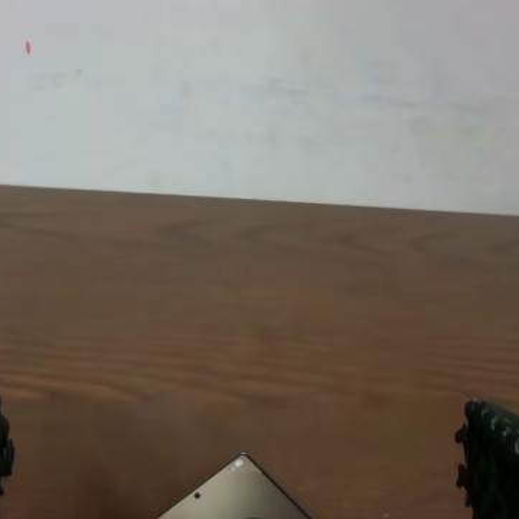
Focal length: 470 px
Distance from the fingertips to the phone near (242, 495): 19 cm.
